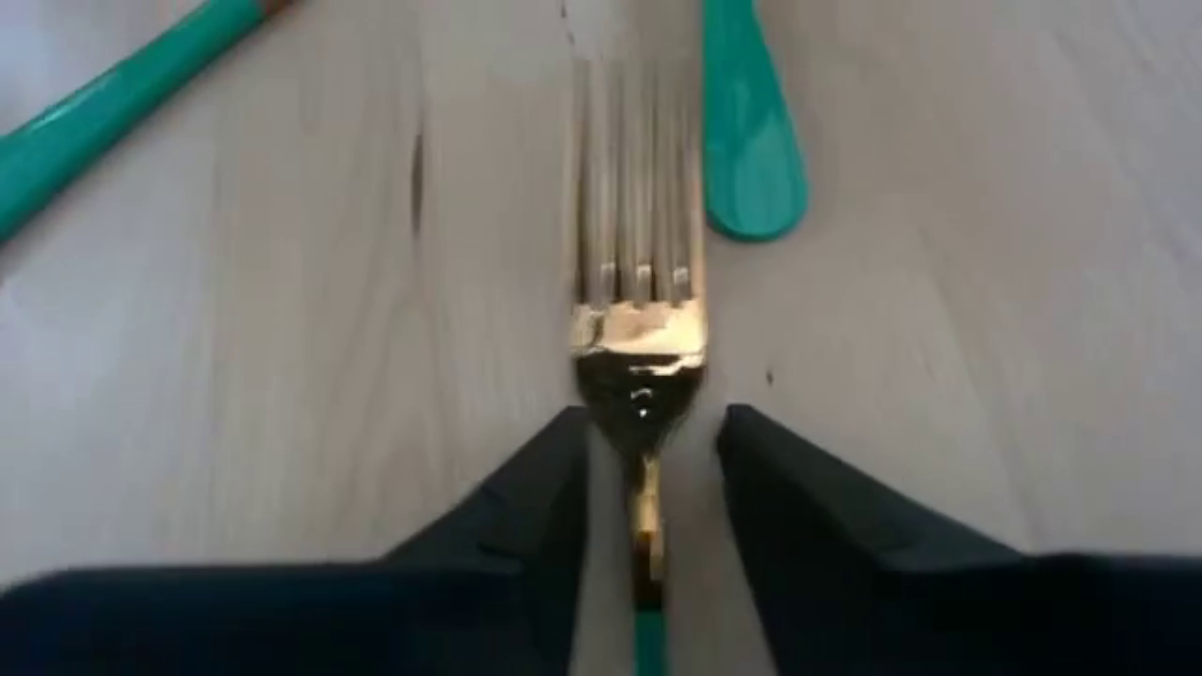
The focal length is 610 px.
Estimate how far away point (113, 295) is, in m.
0.100
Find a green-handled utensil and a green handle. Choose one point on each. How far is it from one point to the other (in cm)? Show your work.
Green-handled utensil: pixel (757, 190), depth: about 10.0 cm
Green handle: pixel (61, 141), depth: about 10.5 cm
Offset across the image: about 12.0 cm
Depth offset = 10.5 - 10.0 = 0.5 cm
Distance = sqrt(offset across the image^2 + depth offset^2) = sqrt(12.0^2 + 0.5^2) = 12.0 cm
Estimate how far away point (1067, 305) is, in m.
0.095
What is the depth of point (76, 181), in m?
0.106
